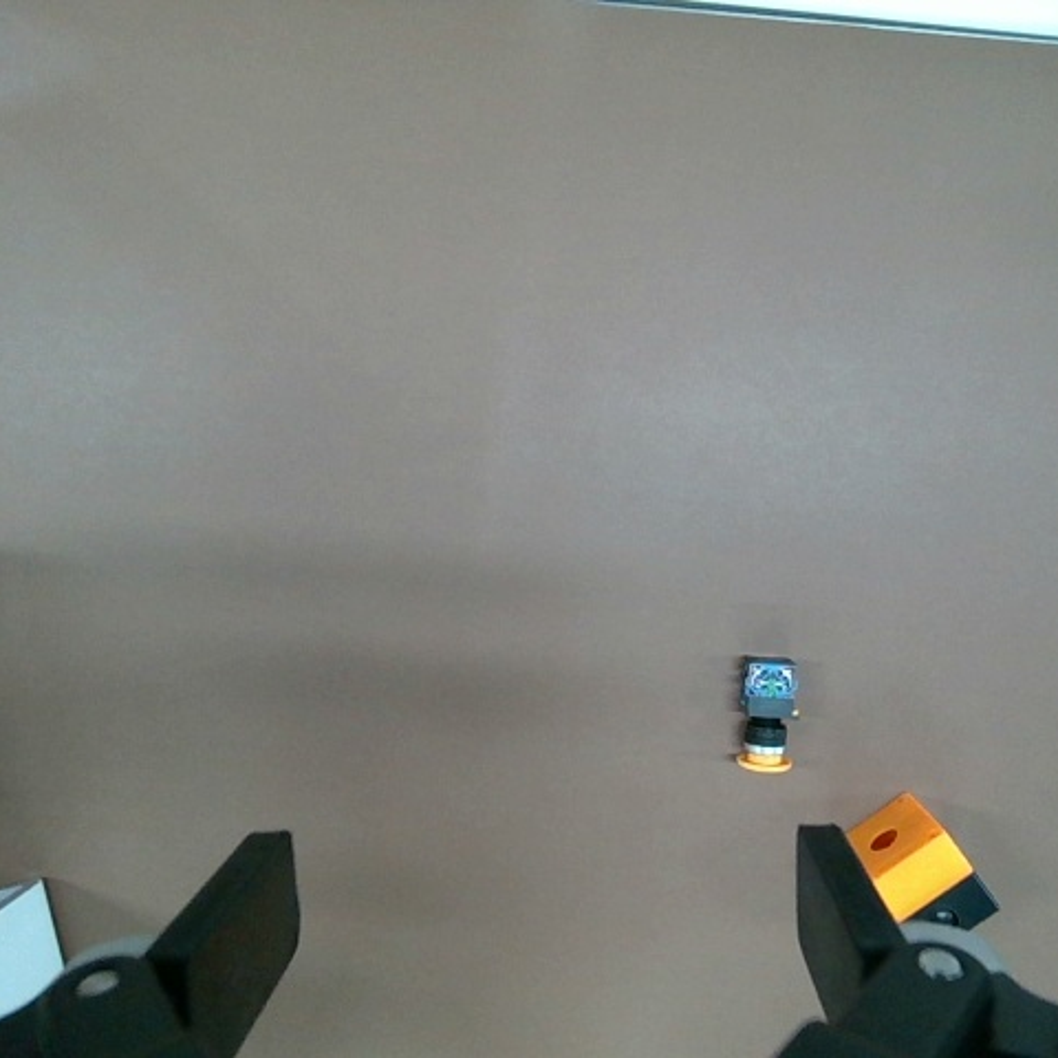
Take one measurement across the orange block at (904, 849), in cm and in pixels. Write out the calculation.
Actual size ≈ 7.2 cm
Edges: (879, 812), (937, 897)
Apparent size = √((937 − 879)² + (897 − 812)²) = 103 px
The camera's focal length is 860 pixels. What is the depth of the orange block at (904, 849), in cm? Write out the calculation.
Depth = focal length × actual size ÷ apparent size = 860 × 7.2 ÷ 103 = 60.1 cm
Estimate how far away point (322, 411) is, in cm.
60.7
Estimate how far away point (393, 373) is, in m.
0.604
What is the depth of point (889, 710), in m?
0.614
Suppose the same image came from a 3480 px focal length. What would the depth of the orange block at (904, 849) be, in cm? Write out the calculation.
Depth = focal length × actual size ÷ apparent size = 3480 × 7.2 ÷ 103 = 243.3 cm
